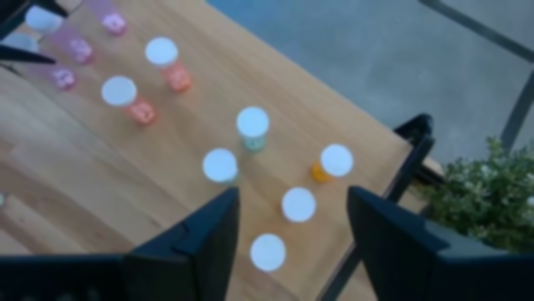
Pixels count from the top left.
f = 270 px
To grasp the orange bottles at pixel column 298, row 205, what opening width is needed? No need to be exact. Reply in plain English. Probably around 3 centimetres.
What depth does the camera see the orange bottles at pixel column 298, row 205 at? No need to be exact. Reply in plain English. Approximately 21 centimetres.
